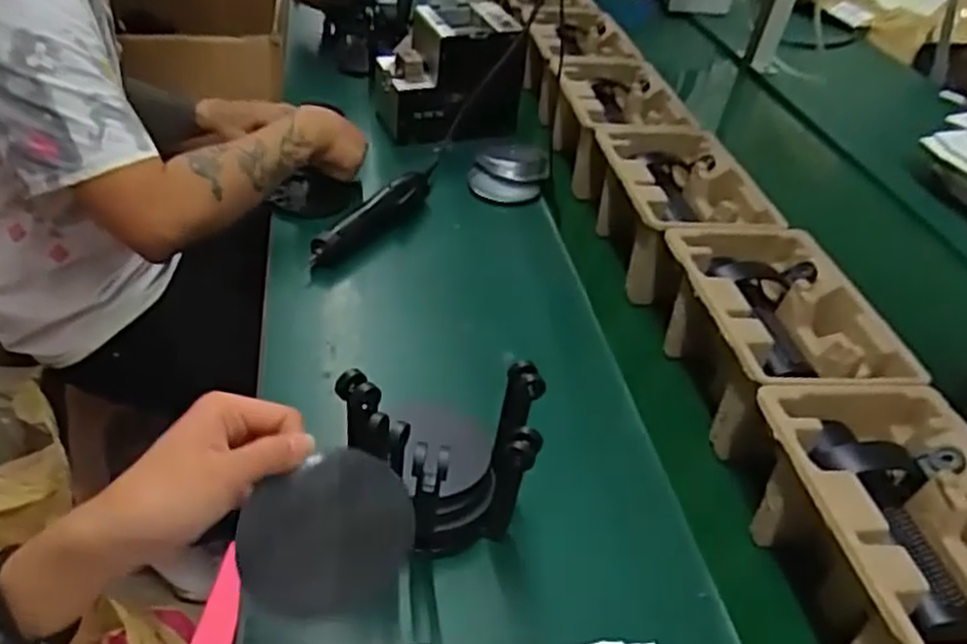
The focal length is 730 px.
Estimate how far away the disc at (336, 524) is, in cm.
39.0
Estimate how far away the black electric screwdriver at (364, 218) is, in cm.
87.1
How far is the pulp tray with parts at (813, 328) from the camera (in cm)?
68.4
